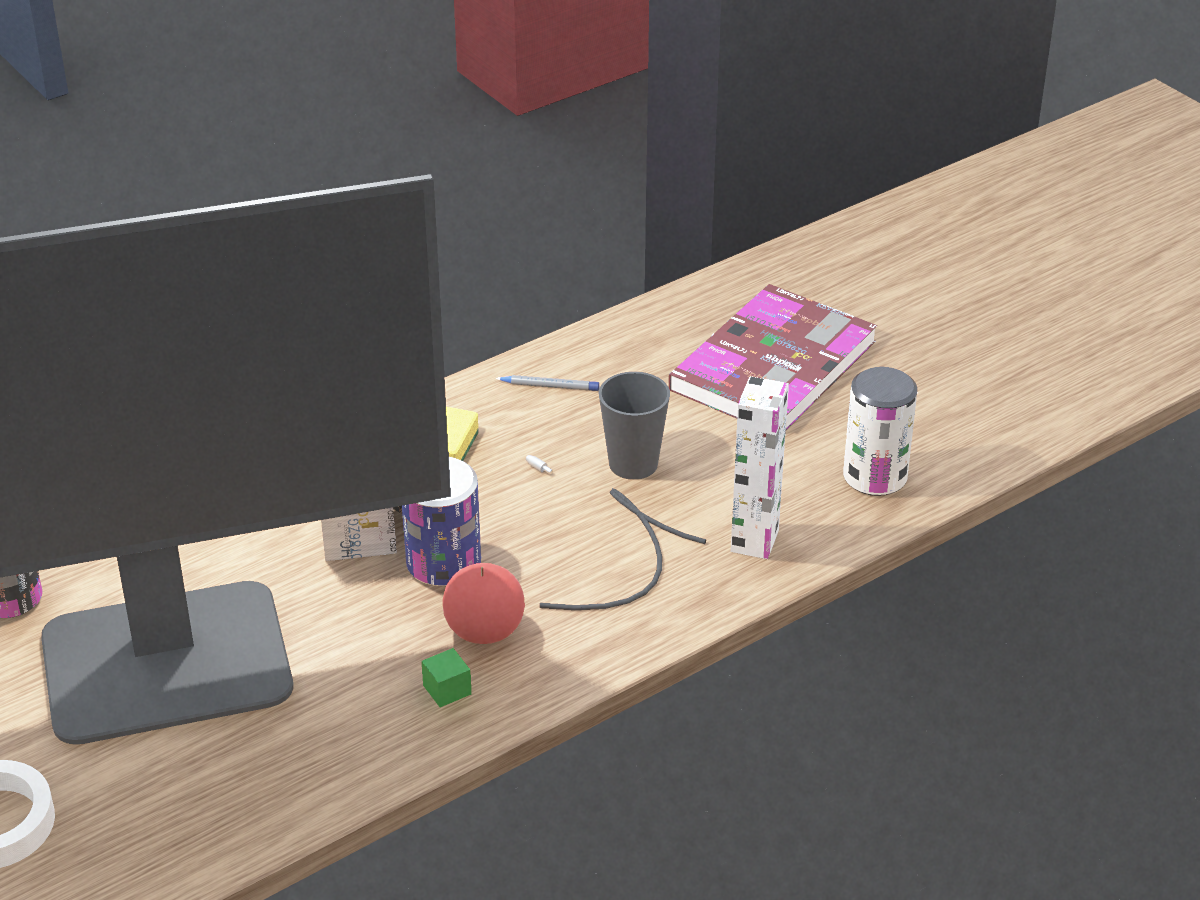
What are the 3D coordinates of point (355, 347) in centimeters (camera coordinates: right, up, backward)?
(-21.1, 8.8, -190.3)

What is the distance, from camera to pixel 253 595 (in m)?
2.131

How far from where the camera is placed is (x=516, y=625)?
81.70 inches

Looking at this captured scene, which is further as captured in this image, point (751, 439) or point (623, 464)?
point (623, 464)

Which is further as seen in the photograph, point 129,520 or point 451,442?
point 451,442

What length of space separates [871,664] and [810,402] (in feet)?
3.196

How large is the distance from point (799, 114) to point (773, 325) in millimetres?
806

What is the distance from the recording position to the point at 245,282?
183.1 cm

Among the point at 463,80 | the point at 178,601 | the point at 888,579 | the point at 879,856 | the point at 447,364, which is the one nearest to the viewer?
the point at 178,601

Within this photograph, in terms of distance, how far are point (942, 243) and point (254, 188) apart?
6.503 feet

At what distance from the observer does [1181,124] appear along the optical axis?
2829 millimetres

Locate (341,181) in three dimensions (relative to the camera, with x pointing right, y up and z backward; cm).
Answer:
(-50.1, 52.1, -428.4)

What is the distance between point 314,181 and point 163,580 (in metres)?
2.360

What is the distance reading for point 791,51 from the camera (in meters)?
3.096

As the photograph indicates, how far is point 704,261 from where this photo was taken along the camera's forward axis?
3244 mm

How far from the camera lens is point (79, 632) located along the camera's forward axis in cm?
209.2

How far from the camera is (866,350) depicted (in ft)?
8.050
